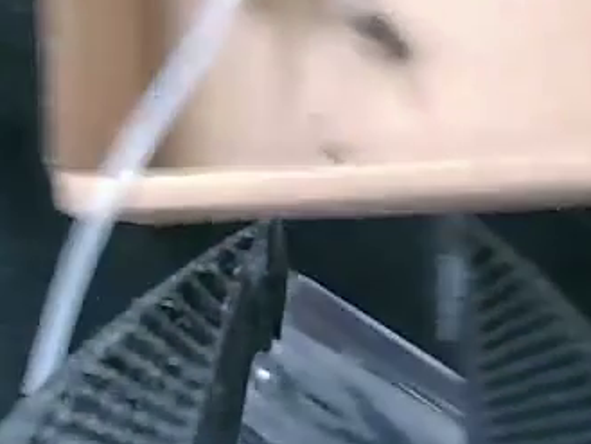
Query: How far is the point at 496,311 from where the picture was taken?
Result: The point at 496,311 is at a depth of 10.8 centimetres.
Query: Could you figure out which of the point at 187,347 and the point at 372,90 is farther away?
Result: Of the pair the point at 187,347 and the point at 372,90, the one farther out is the point at 372,90.
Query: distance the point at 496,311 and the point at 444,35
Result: The straight-line distance between the point at 496,311 and the point at 444,35 is 10.5 centimetres.
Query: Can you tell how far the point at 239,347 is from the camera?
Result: The point at 239,347 has a depth from the camera of 11.6 centimetres.
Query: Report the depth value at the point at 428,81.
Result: The distance between the lens and the point at 428,81 is 19.5 centimetres.
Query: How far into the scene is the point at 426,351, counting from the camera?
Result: The range from the camera to the point at 426,351 is 19.3 centimetres.
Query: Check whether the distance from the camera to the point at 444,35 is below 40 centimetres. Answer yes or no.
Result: yes
